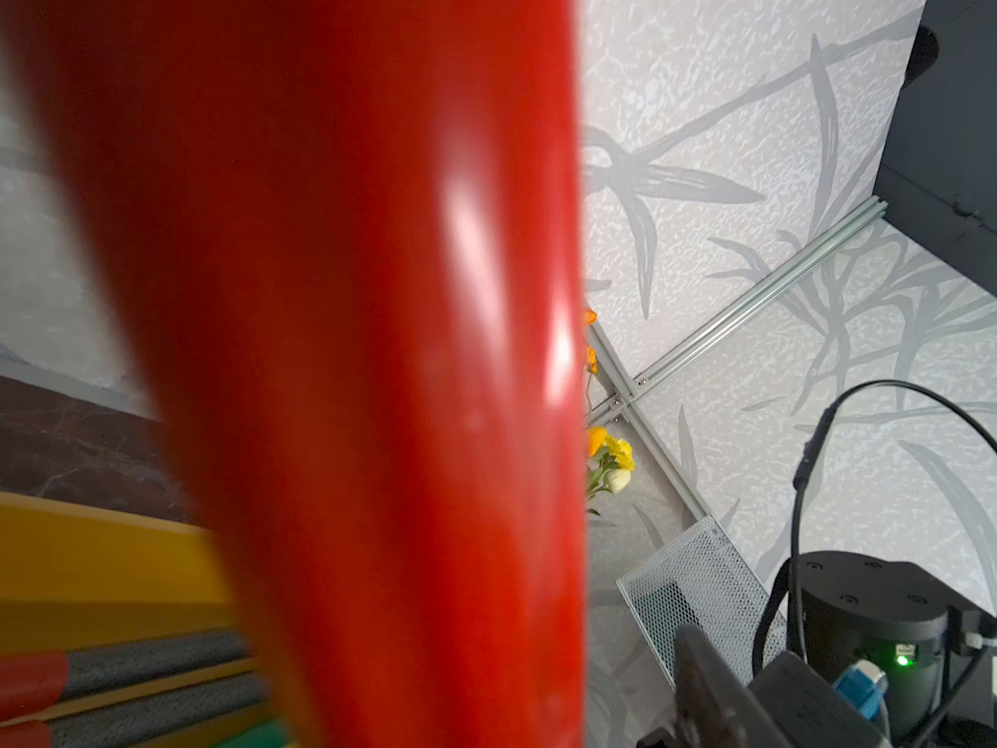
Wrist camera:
To center the red grip at (32, 678) on the tool axis, the gripper moves 231 mm to the left and 104 mm down.
From the viewpoint of this photo, the red grip at (32, 678) is 196 mm away.
